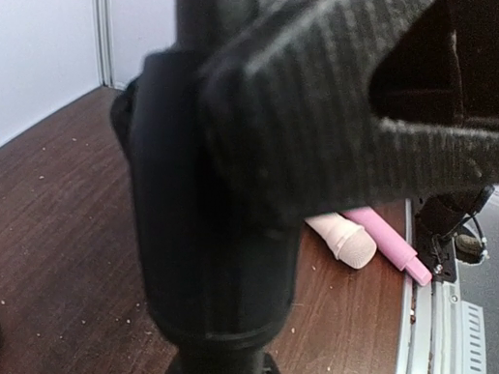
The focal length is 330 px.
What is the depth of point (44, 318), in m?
0.295
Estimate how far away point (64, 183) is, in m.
0.457
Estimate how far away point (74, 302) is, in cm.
31.5
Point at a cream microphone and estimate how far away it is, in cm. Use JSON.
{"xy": [351, 244], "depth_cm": 35.2}
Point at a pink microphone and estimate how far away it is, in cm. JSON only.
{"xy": [395, 247], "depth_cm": 36.8}
